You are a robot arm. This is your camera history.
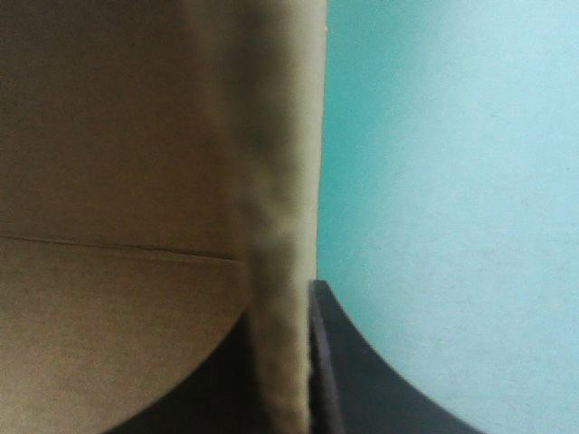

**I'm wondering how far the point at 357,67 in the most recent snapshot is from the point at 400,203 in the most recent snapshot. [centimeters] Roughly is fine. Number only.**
9

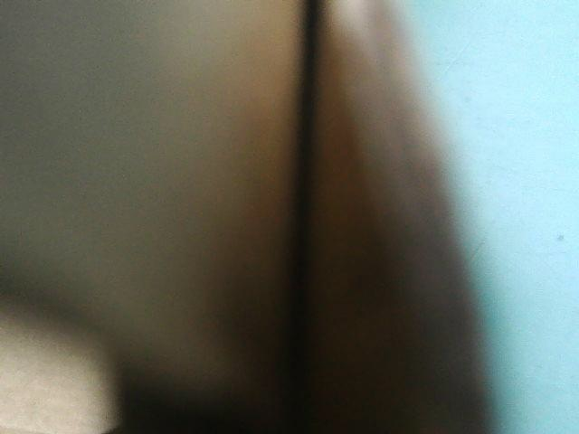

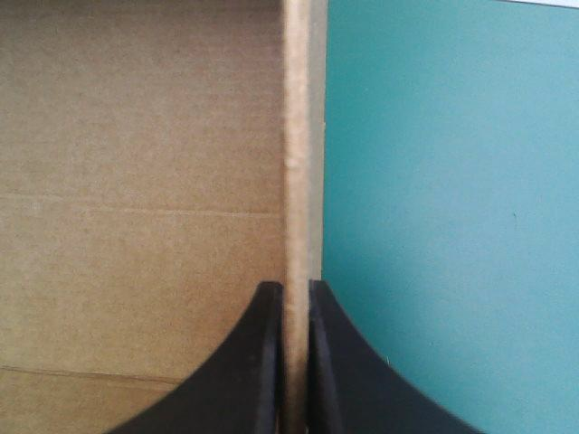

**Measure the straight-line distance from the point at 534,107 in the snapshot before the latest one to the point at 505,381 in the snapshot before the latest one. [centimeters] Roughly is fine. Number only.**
14

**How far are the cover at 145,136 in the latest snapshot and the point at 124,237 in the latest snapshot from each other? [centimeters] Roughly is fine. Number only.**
5

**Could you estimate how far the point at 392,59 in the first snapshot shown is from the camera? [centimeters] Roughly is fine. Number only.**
27

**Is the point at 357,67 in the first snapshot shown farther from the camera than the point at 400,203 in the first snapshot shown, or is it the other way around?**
point at 357,67 in the first snapshot shown

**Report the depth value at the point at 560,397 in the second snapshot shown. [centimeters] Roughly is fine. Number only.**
22

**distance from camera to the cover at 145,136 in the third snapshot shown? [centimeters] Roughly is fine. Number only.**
19

